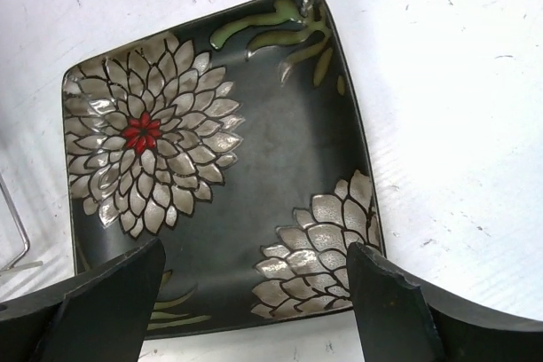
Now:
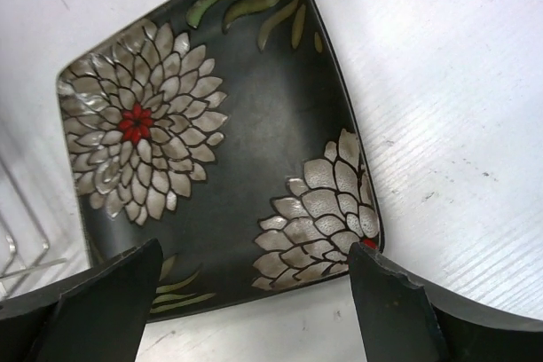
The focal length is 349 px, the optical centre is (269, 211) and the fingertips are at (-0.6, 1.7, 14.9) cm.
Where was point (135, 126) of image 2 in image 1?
[141, 135]
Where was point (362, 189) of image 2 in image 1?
[370, 230]
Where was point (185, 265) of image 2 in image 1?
[179, 284]
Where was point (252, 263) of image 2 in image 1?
[251, 289]
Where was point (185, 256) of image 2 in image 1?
[180, 275]
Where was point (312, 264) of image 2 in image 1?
[314, 297]
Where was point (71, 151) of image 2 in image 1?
[69, 151]
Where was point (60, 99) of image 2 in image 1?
[64, 97]
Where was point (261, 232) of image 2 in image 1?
[262, 259]
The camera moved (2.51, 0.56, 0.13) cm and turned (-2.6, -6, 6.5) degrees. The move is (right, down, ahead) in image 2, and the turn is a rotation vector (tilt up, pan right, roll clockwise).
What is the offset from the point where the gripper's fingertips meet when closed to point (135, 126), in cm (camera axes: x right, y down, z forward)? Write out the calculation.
In image 1: (141, 135)
Lens distortion: small
Without the rotation = (141, 135) rotated by (2.6, 6, -6.5) degrees = (172, 134)
Disparity in x = 172 - 135 = 37 px
Pixels from centre = 172 - 269 = -97 px
Depth = (focal length · move right - pixels from centre · move ahead) / disparity = (349 · 2.51 - (-97) · 0.13) / 37 = (875.99 - (-12.61)) / 37 = 888.6 / 37 = 24.0 cm
Right of the camera = (x - centre x) · depth / focal length = (135 - 269) · 24.0 / 349 = -9.2 cm
Down from the camera = (y - centre y) · depth / focal length = (126 - 211) · 24.0 / 349 = -5.8 cm
Offset = (right, down, depth) - fingertips = (-9.2, -5.8, 24.0) - (-0.6, 1.7, 14.9) = (-8.6, -7.5, 9.1) cm
If I closed now, would that point be between the fingertips? no
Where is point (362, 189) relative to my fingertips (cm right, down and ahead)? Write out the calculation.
In image 1: (370, 230)
Lens distortion: small
Without the rotation = (370, 230) rotated by (2.6, 6, -6.5) degrees = (412, 200)
Disparity in x = 412 - 362 = 50 px
Pixels from centre = 412 - 269 = 143 px
Depth = (focal length · move right - pixels from centre · move ahead) / disparity = (349 · 2.51 - 143 · 0.13) / 50 = (875.99 - 18.59) / 50 = 857.4 / 50 = 17.1 cm
Right of the camera = (x - centre x) · depth / focal length = (362 - 269) · 17.1 / 349 = 4.6 cm
Down from the camera = (y - centre y) · depth / focal length = (189 - 211) · 17.1 / 349 = -1.1 cm
Offset = (right, down, depth) - fingertips = (4.6, -1.1, 17.1) - (-0.6, 1.7, 14.9) = (5.2, -2.8, 2.2) cm
If I closed now, would that point be between the fingertips? no
